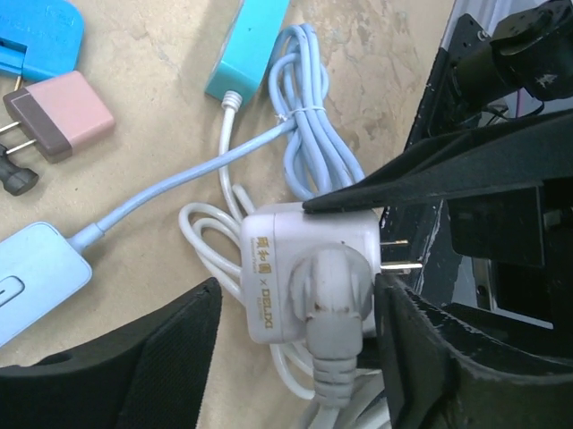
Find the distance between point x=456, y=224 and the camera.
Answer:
Approximately 185 millimeters
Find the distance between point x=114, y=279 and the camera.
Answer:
Approximately 264 millimeters
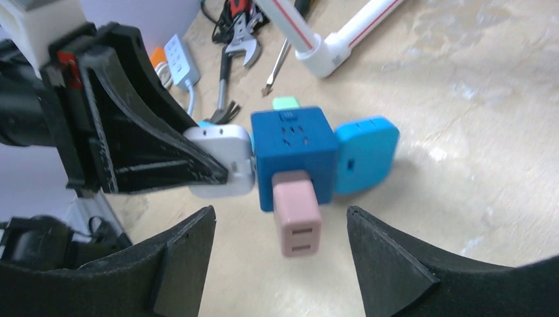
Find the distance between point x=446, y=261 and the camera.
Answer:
Approximately 72 millimeters
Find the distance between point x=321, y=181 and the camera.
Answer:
Approximately 210 millimeters
